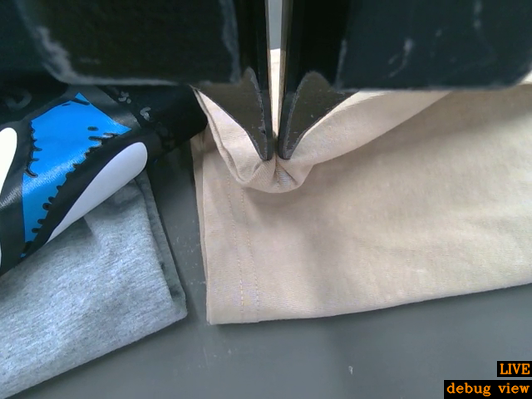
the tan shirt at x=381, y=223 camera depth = 0.172 m
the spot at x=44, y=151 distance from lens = 0.147 m
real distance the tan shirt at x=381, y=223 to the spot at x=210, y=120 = 0.106 m
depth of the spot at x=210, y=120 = 0.173 m
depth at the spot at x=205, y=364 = 0.151 m
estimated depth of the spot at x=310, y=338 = 0.153 m
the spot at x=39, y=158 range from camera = 0.144 m
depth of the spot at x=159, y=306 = 0.144 m
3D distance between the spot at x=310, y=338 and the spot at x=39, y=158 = 0.148 m
